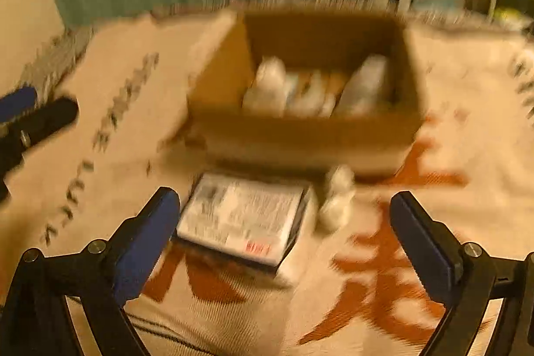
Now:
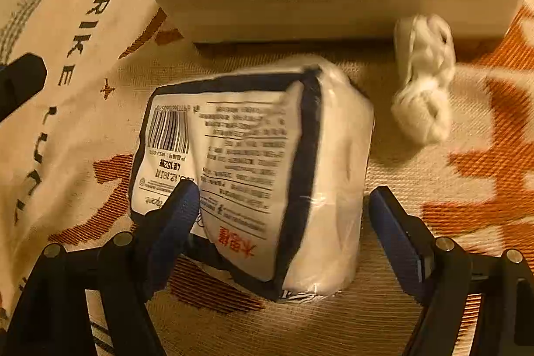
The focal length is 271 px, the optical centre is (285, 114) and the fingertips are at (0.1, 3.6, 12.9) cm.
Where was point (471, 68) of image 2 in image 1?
[371, 189]
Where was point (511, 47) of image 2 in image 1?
[407, 172]
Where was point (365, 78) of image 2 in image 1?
[315, 190]
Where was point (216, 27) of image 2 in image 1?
[234, 156]
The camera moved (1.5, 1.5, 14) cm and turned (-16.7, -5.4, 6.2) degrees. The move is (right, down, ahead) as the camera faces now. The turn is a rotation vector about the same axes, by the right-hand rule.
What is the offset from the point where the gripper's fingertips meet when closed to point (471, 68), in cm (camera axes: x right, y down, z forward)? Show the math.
Same point in image 1: (371, 189)
Lens distortion: too large to triangulate
Depth ≈ 12.4 cm
Right of the camera ≈ 10.4 cm
Down from the camera ≈ -2.6 cm
Offset = (right, down, depth) − fingertips = (10.4, -2.6, 12.4) − (0.1, 3.6, 12.9) = (10.3, -6.2, -0.5) cm
Is that point where the fingertips would close? no
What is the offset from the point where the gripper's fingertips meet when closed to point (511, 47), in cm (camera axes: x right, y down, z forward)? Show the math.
Same point in image 1: (407, 172)
Lens distortion: too large to triangulate
Depth ≈ 13.3 cm
Right of the camera ≈ 15.5 cm
Down from the camera ≈ -4.6 cm
Offset = (right, down, depth) − fingertips = (15.5, -4.6, 13.3) − (0.1, 3.6, 12.9) = (15.4, -8.2, 0.4) cm
Is that point where the fingertips would close? no
